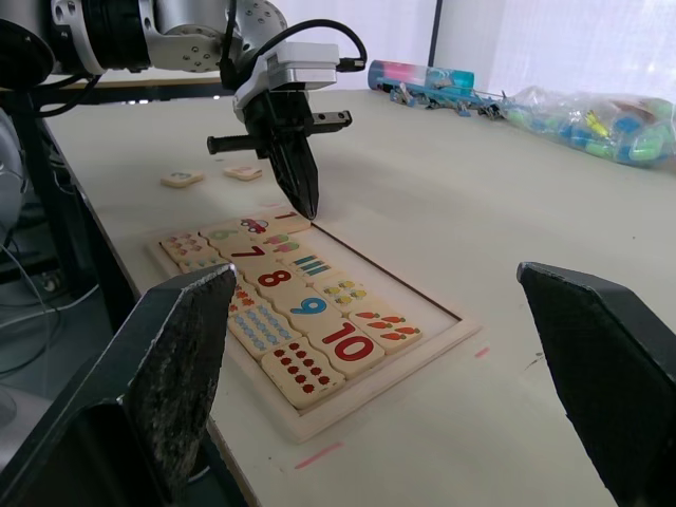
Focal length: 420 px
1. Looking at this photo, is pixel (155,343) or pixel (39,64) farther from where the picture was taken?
Checking pixel (155,343) against pixel (39,64), the farther from the camera turns out to be pixel (39,64).
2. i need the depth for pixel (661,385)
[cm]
Pixel (661,385) lies at roughly 5.8cm from the camera.
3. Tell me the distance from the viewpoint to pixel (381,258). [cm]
From the lens, pixel (381,258) is about 30.9cm away.
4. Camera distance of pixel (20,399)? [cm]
Pixel (20,399) lies at roughly 35.1cm from the camera.
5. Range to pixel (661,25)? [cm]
The camera's distance to pixel (661,25) comes out to 72.6cm.
